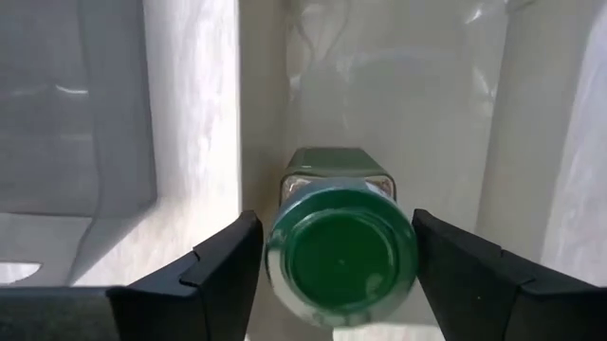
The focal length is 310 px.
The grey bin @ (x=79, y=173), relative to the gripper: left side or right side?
Left!

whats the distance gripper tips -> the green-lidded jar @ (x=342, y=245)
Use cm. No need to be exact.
The gap is 3 centimetres.

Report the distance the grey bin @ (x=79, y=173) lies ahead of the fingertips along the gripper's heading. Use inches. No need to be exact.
Something like 4 inches.

